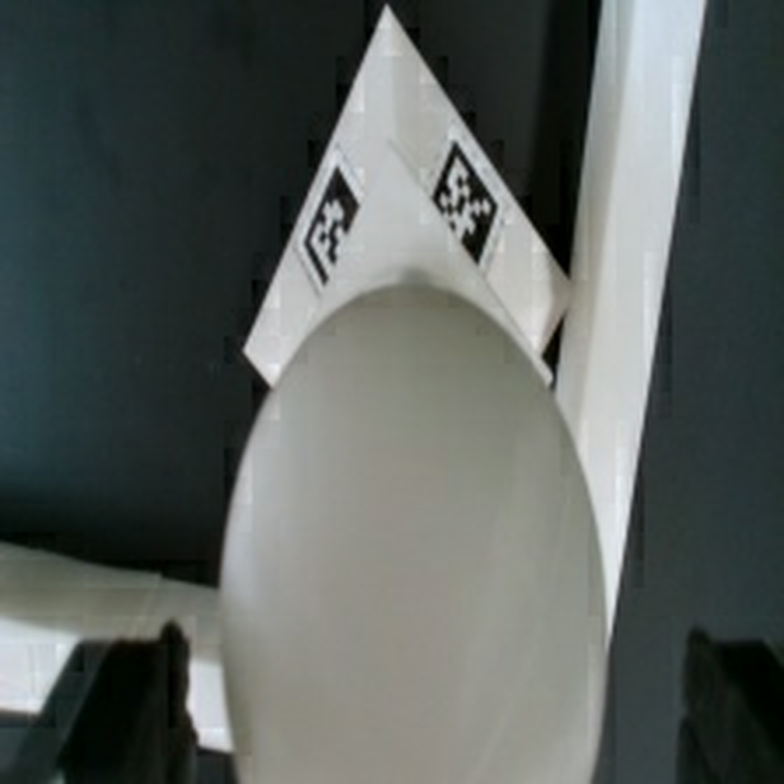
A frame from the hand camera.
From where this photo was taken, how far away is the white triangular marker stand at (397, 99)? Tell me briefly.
18.7 centimetres.
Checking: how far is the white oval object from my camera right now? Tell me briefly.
I'd estimate 8.8 centimetres.
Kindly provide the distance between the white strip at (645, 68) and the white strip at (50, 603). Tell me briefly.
23.1 centimetres
